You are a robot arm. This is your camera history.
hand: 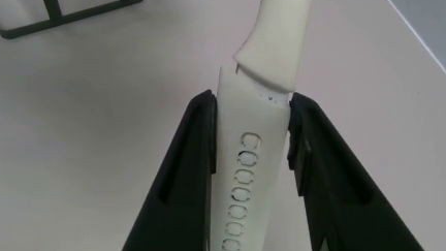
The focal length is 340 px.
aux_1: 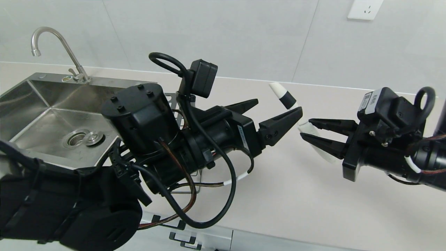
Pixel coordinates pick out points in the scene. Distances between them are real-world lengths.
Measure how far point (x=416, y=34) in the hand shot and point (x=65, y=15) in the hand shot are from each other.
Somewhere around 458 millimeters.
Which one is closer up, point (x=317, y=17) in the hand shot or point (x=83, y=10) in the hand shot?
Point (x=83, y=10) in the hand shot sits closer.
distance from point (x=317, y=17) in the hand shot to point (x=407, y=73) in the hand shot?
Approximately 140 millimeters.
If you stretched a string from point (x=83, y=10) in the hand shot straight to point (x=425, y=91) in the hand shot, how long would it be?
Best guess: 421 millimeters.
